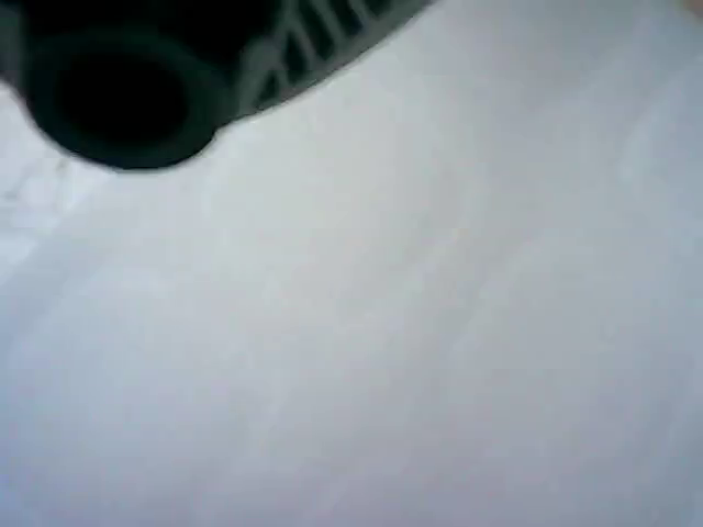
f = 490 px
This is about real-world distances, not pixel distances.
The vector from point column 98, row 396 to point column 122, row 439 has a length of 26 millimetres.
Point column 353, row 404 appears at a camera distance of 266 millimetres.
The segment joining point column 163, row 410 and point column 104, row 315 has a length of 57 millimetres.
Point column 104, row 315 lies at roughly 252 millimetres from the camera.
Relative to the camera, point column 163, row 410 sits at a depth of 260 millimetres.
